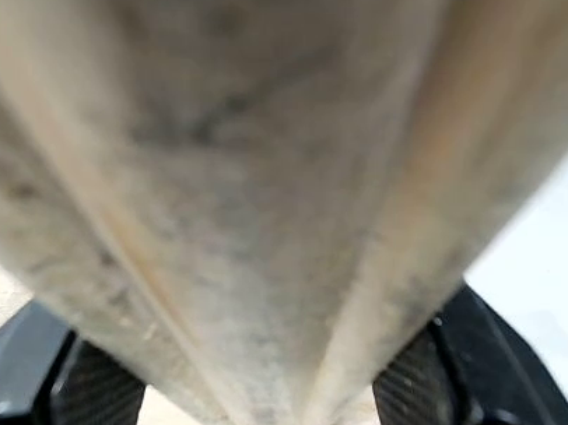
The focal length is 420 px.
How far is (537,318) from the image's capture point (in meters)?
0.186

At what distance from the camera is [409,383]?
0.067 metres

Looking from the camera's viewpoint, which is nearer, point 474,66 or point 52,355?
point 474,66

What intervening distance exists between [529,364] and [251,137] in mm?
54

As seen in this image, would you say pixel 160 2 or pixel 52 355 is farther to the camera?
pixel 52 355

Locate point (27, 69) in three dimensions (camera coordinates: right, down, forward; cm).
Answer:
(-1.8, -1.0, 3.0)

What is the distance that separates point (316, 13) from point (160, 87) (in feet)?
0.040

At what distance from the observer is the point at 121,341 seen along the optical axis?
6.1 cm

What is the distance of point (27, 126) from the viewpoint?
34mm

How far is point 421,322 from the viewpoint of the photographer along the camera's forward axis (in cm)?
6.1

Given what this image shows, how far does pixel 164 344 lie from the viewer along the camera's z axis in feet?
0.206

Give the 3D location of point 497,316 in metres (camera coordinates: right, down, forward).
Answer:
(0.032, 0.016, 0.066)

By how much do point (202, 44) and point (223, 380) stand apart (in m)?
0.059

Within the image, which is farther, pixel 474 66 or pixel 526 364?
pixel 526 364

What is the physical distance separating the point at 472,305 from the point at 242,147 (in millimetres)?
49

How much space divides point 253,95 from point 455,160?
1.8 centimetres

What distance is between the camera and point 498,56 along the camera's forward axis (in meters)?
0.031

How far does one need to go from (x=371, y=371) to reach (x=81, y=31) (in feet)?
0.217

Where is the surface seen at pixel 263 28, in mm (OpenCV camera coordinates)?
(-1, -13, 29)

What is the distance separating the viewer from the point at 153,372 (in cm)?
7.0

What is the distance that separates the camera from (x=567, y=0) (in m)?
0.029
